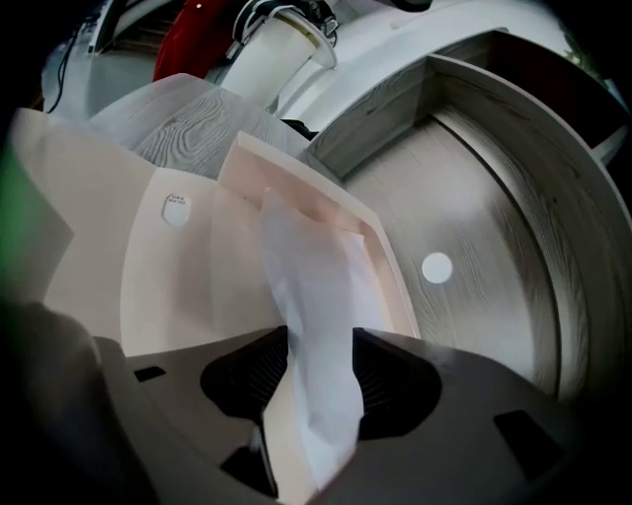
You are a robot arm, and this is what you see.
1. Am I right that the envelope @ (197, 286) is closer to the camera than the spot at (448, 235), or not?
Yes.
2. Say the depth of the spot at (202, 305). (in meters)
It's roughly 0.086 meters from the lens.
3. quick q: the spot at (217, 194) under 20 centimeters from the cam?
Yes.
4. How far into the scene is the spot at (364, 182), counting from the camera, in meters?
Roughly 0.343 meters from the viewpoint.
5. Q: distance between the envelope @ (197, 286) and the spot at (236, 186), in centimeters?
About 9.1 centimeters, straight-line.
